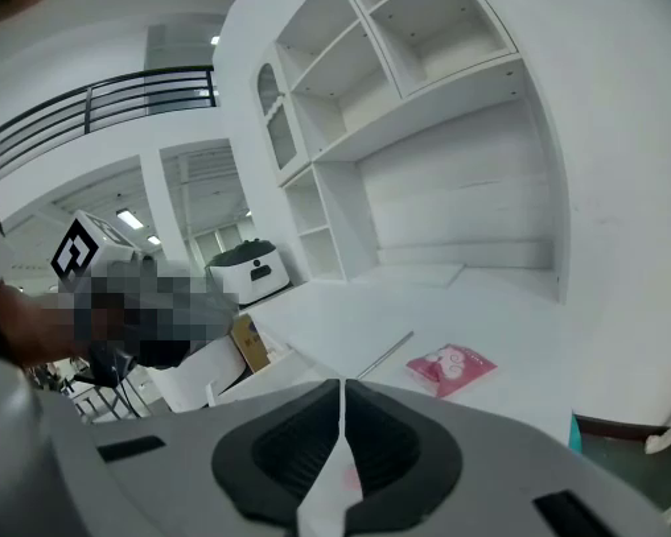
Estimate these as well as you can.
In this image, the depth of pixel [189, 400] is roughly 914 mm.
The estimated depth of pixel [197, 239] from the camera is 5063 mm.
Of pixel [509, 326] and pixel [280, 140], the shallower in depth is pixel [509, 326].
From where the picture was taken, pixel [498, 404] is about 177 mm away.
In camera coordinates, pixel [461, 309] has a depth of 409 mm.
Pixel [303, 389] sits 95 mm from the camera.
